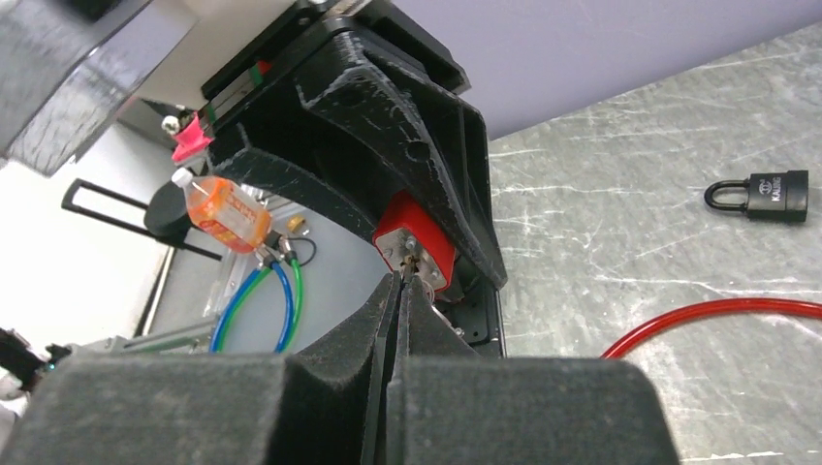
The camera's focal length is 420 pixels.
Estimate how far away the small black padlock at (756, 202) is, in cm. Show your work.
Physical size ≈ 5.1 cm
Edges: (756, 173), (756, 219)
Size in the image = 219 − 173 = 46 px
Depth = focal length × physical size ÷ size in the image = 420 × 5.1 ÷ 46 = 46.6 cm
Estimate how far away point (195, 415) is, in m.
0.03
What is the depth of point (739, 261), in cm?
43.7
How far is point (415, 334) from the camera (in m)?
0.09
